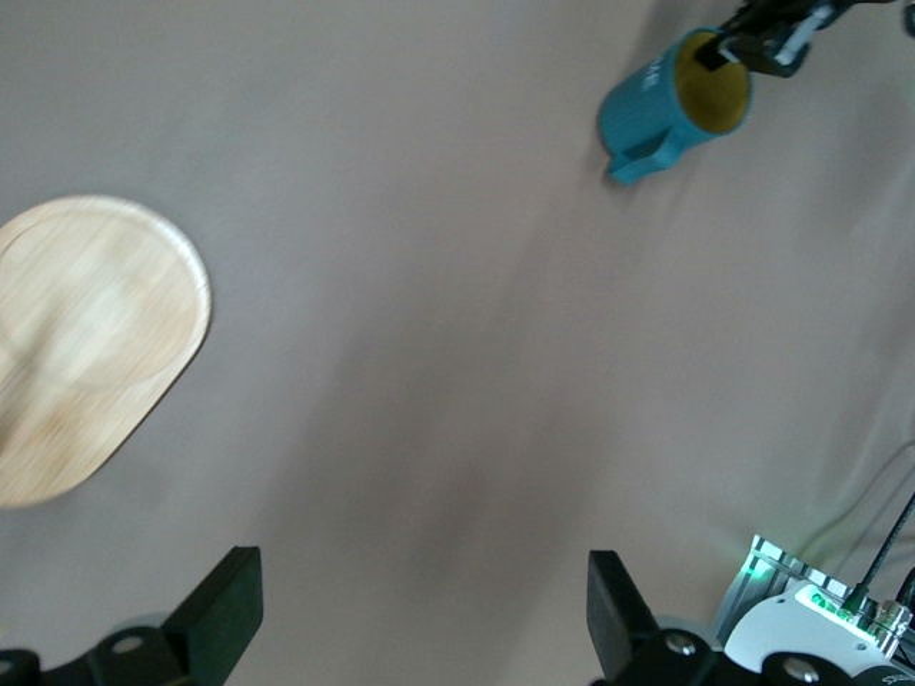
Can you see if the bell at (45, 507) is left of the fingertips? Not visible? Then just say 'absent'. absent
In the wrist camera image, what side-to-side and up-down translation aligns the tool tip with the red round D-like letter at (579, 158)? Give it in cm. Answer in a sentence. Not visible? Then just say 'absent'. absent
Find the left/right offset of the cup at (672, 109) relative to the tips of the gripper. Give it in cm. Answer in a sentence. Not visible? Then just say 'absent'. My estimate is 16.7 cm to the right.
